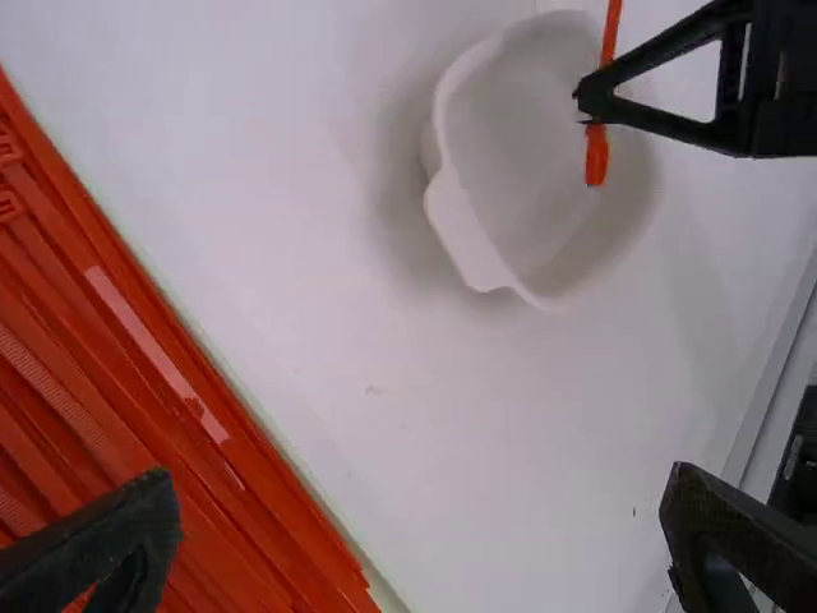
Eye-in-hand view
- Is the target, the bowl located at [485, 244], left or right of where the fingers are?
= right
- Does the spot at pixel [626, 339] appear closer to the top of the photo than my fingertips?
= yes
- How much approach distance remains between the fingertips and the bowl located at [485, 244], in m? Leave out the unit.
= 0.157
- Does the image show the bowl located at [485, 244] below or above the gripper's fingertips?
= above
